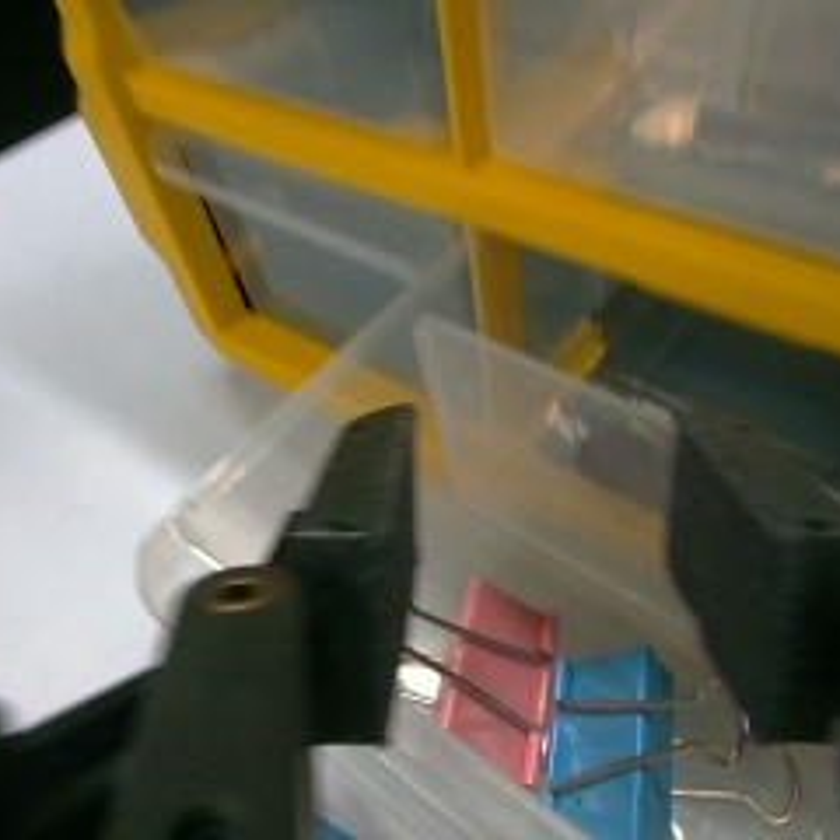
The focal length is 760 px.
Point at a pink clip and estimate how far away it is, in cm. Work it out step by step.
Position in the image: (505, 673)
Opposite edges: (459, 677), (546, 687)
Size in pixels = sqrt((546 - 459)**2 + (687 - 677)**2) = 88 px
Physical size ~ 2.1 cm
Distance = focal length * physical size / size in pixels = 760 * 2.1 / 88 = 18.1 cm
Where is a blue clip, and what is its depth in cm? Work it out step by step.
Position in the image: (614, 803)
Opposite edges: (551, 742), (670, 742)
Size in pixels = 670 - 551 = 119 px
Physical size ~ 2.5 cm
Distance = focal length * physical size / size in pixels = 760 * 2.5 / 119 = 16.0 cm
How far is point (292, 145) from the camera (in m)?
0.19
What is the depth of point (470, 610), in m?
0.18
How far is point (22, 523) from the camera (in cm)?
26.5
